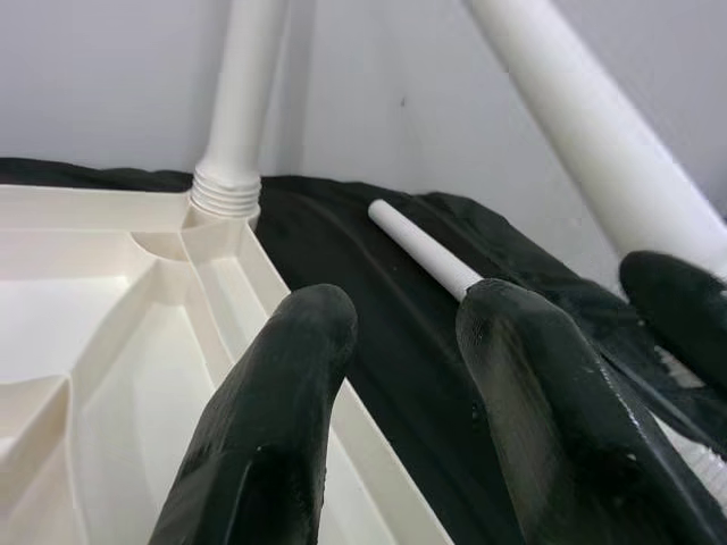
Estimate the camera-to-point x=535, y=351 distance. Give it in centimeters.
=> 6.8
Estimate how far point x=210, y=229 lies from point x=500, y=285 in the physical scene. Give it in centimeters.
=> 26.7
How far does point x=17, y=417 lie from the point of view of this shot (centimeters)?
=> 18.3
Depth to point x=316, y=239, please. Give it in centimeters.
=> 44.9
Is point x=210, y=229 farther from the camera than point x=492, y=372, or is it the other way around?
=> point x=210, y=229
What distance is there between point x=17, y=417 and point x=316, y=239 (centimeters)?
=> 29.4
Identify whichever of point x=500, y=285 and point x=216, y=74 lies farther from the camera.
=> point x=216, y=74
